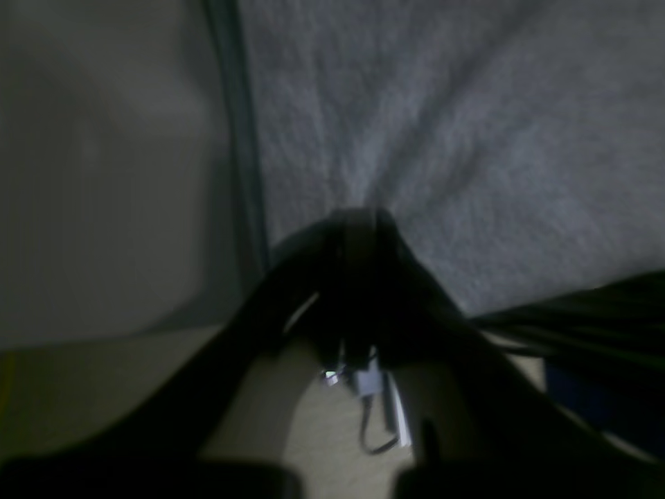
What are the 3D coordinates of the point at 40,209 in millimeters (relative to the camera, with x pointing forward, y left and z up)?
(112, 83, 11)

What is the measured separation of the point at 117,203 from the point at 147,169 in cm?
1.3

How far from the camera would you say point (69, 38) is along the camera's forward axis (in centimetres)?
11.3

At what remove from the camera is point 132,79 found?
0.12 meters

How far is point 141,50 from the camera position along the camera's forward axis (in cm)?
11.5

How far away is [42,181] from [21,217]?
12mm

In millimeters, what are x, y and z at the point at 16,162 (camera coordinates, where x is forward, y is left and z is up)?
(111, 89, 24)

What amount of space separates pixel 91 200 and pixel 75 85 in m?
0.03

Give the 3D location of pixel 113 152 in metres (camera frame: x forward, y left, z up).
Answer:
(0.115, 0.064, 0.029)

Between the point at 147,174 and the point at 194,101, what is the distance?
2.6 centimetres

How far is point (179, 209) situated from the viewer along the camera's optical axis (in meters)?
0.12

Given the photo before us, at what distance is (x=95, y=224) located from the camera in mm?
114

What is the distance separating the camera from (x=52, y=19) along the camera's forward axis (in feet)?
0.37

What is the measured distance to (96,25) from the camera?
11.3 centimetres

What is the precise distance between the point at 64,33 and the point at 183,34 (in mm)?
33

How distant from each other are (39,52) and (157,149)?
0.04 metres

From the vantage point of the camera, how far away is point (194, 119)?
118mm

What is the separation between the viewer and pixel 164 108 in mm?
117
